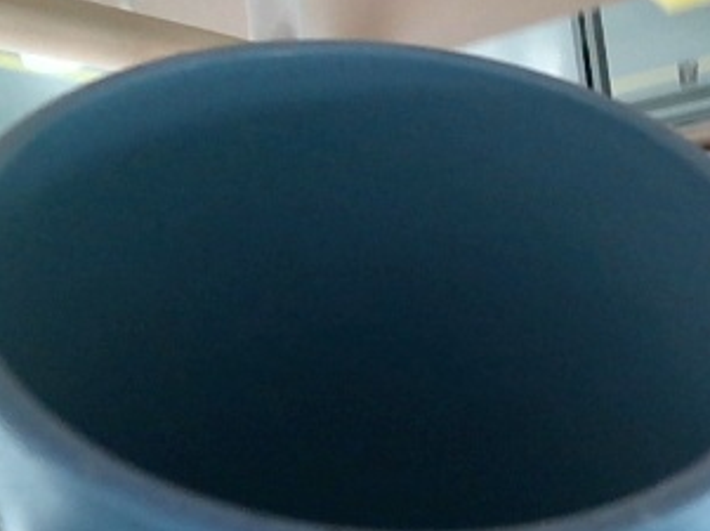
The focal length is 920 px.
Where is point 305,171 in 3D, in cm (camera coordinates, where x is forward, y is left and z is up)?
(11.6, 0.6, 1.2)

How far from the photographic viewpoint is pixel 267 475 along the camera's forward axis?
0.449 ft

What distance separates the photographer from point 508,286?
12.0cm

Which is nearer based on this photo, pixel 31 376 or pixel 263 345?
pixel 31 376

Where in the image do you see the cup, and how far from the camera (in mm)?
[364, 385], 134 mm

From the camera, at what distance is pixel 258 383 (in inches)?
5.10

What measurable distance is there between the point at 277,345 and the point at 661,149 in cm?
5.8

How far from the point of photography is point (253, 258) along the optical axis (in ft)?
0.395

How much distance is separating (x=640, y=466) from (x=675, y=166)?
0.037 meters

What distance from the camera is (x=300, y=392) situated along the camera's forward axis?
133mm

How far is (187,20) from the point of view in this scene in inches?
25.85

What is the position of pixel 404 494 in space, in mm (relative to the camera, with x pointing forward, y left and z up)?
(139, -8, -35)

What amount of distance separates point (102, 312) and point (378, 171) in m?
0.038

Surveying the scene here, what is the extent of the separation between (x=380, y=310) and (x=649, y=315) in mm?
38

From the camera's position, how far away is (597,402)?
0.377 ft

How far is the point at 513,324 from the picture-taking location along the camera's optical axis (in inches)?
4.79

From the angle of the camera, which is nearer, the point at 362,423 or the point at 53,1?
the point at 362,423

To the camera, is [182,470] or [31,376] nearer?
[31,376]
